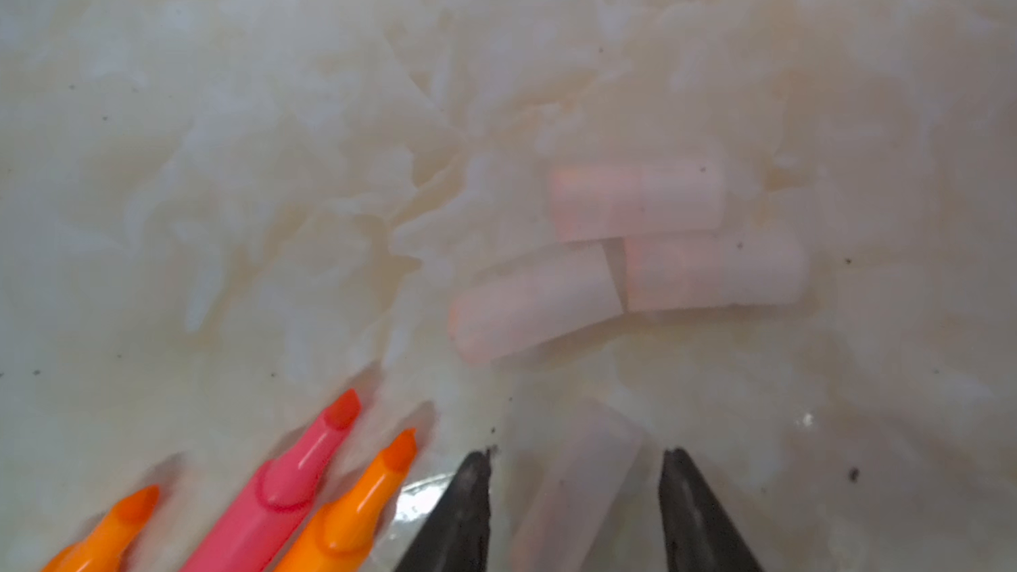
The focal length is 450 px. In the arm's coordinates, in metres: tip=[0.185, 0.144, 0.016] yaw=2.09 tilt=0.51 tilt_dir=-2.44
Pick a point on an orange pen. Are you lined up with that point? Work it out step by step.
Orange pen: pixel (326, 553)
Spot straight below the gripper: (573, 452)
Error right in the image: about -0.051 m
Error up in the image: about -0.016 m
Image right, in the arm's axes = (cos(yaw), sin(yaw)) = (cos(2.09), sin(2.09)) = (-0.496, 0.868)
Image up, in the arm's axes = (-sin(yaw), cos(yaw)) = (-0.868, -0.496)
Move = error right * image right + error up * image up = -0.051 * (-0.496, 0.868) + (-0.016) * (-0.868, -0.496) = (0.039, -0.036) m
New position = tip + move = (0.185, 0.144) + (0.039, -0.036) = (0.224, 0.108) m
Length of the move = sqrt(0.039^2 + (-0.036)^2) = 0.053 m
Lined up (within 0.02 m)? 0.053 >= 0.02, so no
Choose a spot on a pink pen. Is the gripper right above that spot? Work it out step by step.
Pink pen: pixel (268, 508)
Spot straight below the gripper: (573, 452)
Error right in the image: about -0.065 m
Error up in the image: about -0.008 m
Image right, in the arm's axes = (cos(yaw), sin(yaw)) = (cos(2.09), sin(2.09)) = (-0.496, 0.868)
Image up, in the arm's axes = (-sin(yaw), cos(yaw)) = (-0.868, -0.496)
Move = error right * image right + error up * image up = -0.065 * (-0.496, 0.868) + (-0.008) * (-0.868, -0.496) = (0.039, -0.052) m
New position = tip + move = (0.185, 0.144) + (0.039, -0.052) = (0.224, 0.092) m
Length of the move = sqrt(0.039^2 + (-0.052)^2) = 0.065 m
Lined up (within 0.02 m)? 0.065 >= 0.02, so no
